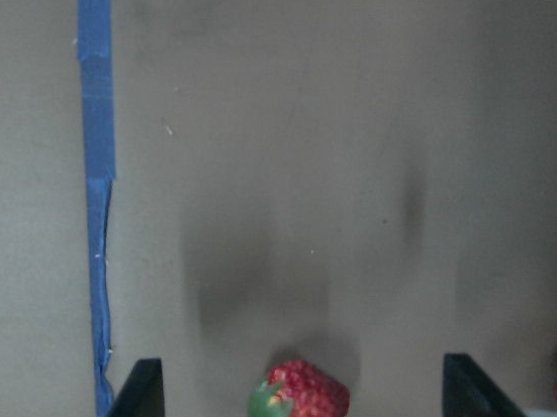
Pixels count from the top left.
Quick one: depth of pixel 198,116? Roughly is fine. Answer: Roughly 6 in.
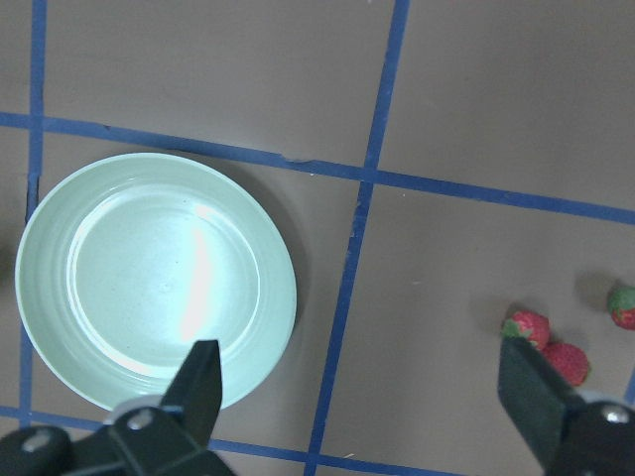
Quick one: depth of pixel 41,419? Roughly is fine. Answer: Roughly 13 in.
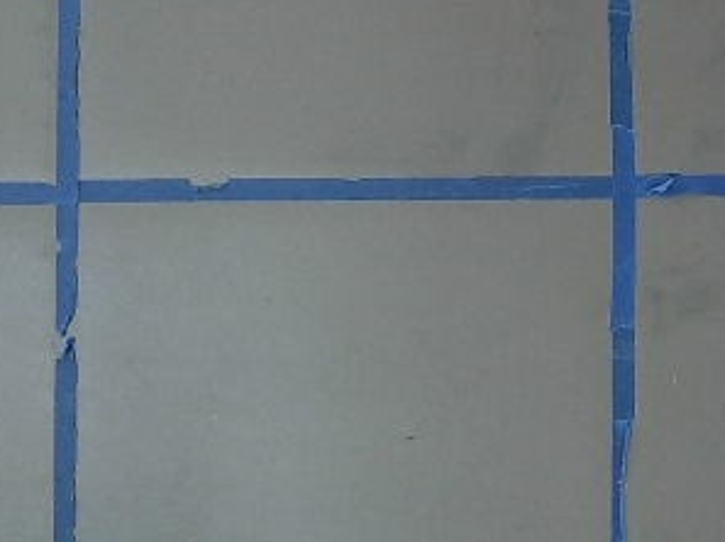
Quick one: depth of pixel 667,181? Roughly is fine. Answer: Roughly 19 in.
